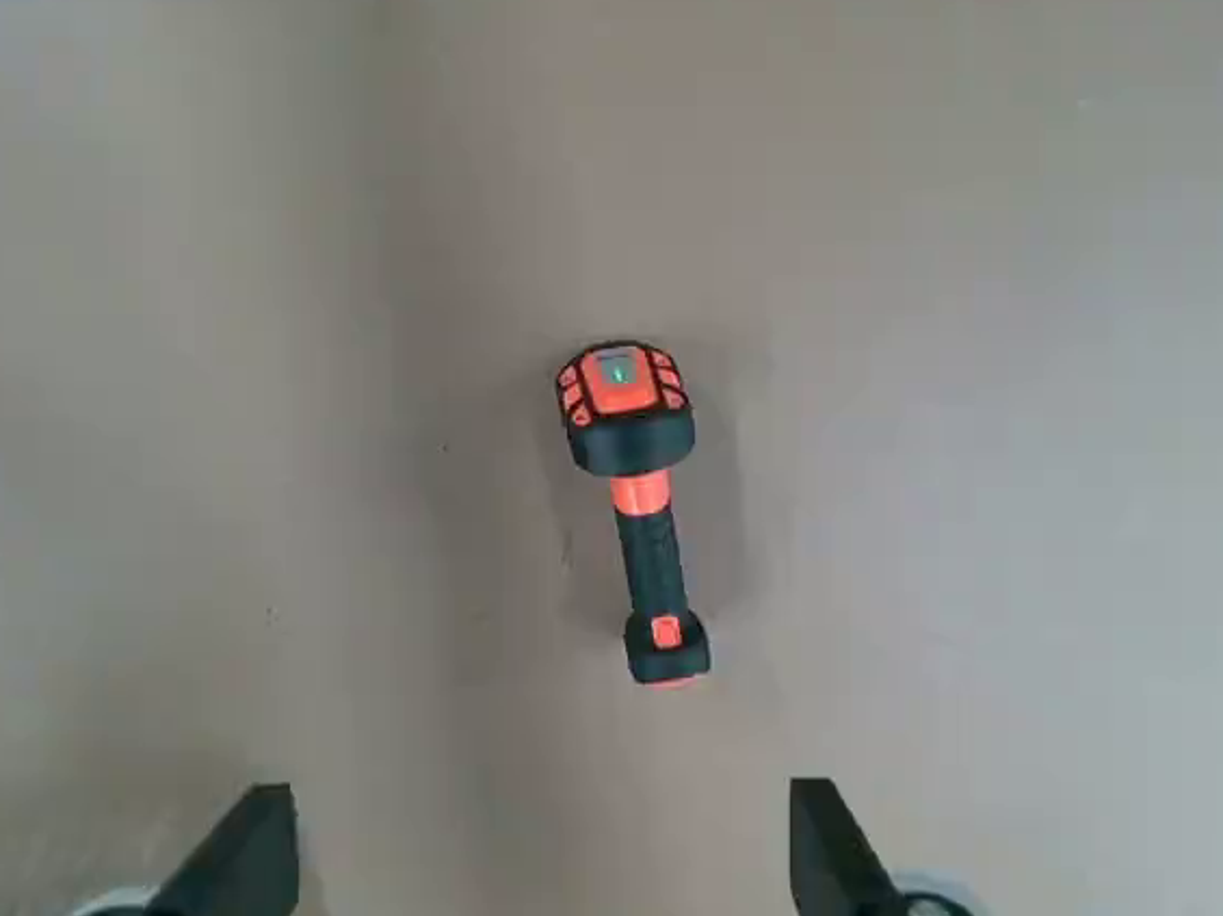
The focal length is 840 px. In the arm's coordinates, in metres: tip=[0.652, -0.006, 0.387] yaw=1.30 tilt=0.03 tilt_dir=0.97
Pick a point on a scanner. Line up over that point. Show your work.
Scanner: pixel (635, 499)
Spot straight below the gripper: (567, 503)
Error right in the picture ≈ 0.038 m
Error up in the picture ≈ 0.013 m
Picture right, in the arm's axes = (cos(yaw), sin(yaw)) = (cos(1.30), sin(1.30)) = (0.267, 0.964)
Picture up, in the arm's axes = (-sin(yaw), cos(yaw)) = (-0.964, 0.267)
Move = error right × picture right + error up × picture up = 0.038 × (0.267, 0.964) + 0.013 × (-0.964, 0.267) = (-0.002, 0.040) m
New position = tip + move = (0.652, -0.006) + (-0.002, 0.040) = (0.650, 0.034) m
Length of the move = √((-0.002)² + 0.040²) = 0.040 m
Lined up before moving (within 0.02 m)? 0.040 ≥ 0.02, so no
